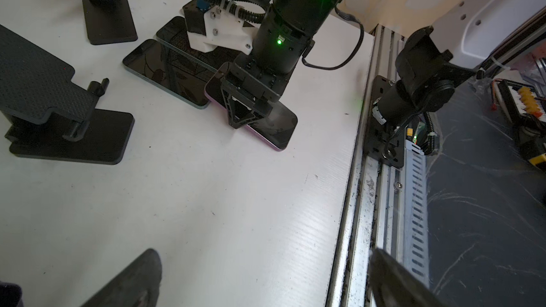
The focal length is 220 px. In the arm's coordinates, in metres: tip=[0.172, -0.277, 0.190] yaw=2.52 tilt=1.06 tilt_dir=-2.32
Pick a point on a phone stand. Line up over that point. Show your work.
Phone stand: pixel (13, 76)
Spot straight below the gripper: (231, 279)
Error right in the picture ~ -0.209 m
Error up in the picture ~ 0.139 m
Picture right, in the arm's axes = (cos(yaw), sin(yaw)) = (cos(2.52), sin(2.52)) = (-0.813, 0.582)
Picture up, in the arm's axes = (-sin(yaw), cos(yaw)) = (-0.582, -0.813)
Move = error right * picture right + error up * picture up = -0.209 * (-0.813, 0.582) + 0.139 * (-0.582, -0.813) = (0.089, -0.235) m
New position = tip + move = (0.172, -0.277) + (0.089, -0.235) = (0.261, -0.512) m
Length of the move = sqrt(0.089**2 + (-0.235)**2) = 0.251 m
Lined up before the move (within 0.02 m)? 0.251 >= 0.02, so no
